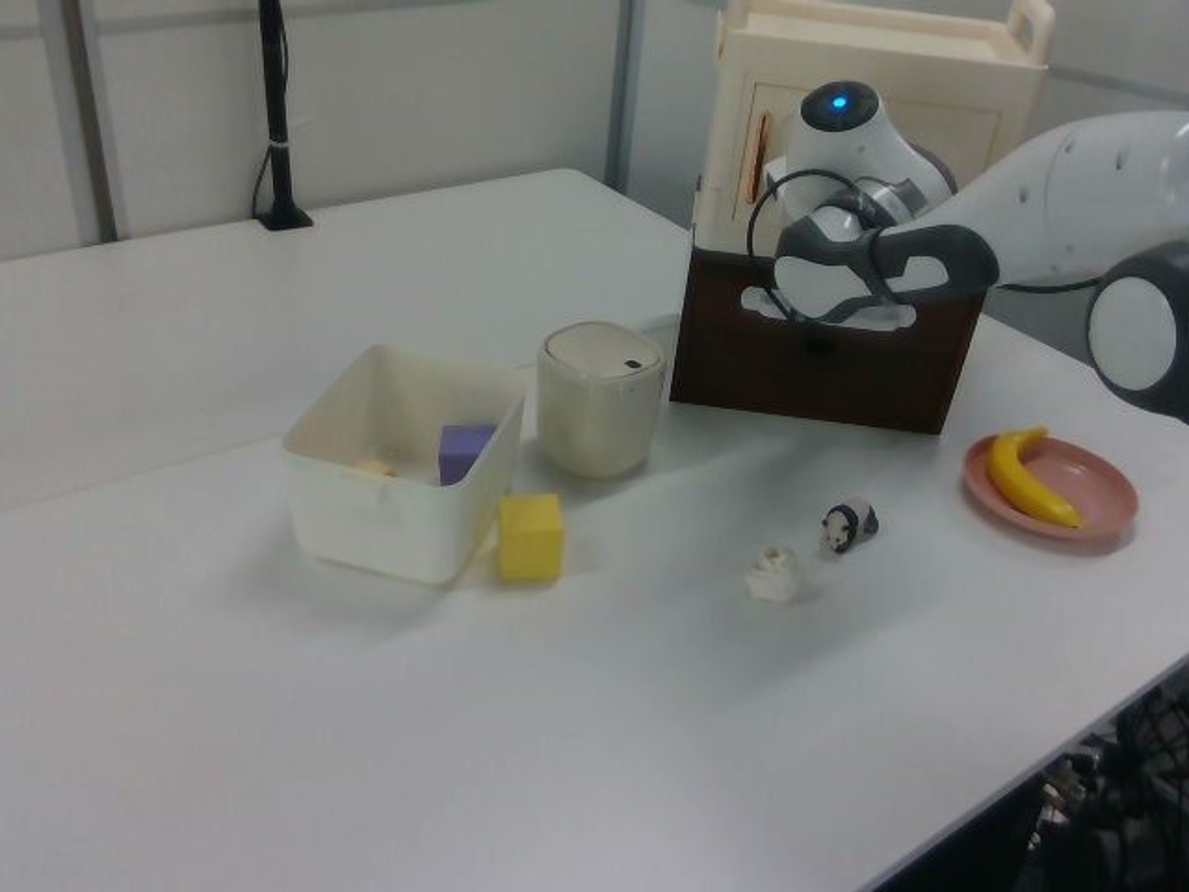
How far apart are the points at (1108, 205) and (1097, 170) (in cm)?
2.6
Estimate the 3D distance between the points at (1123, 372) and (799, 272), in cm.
36.7
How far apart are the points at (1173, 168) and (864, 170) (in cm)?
34.4
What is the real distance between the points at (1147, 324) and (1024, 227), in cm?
18.1
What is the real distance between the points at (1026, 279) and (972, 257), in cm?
4.7
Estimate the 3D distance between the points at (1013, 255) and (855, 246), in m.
0.143
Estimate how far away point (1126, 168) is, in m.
0.727
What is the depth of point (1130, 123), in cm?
74.6
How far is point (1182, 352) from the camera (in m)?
0.642
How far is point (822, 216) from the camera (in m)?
1.006
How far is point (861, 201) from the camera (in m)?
1.002
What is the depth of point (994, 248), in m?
0.834
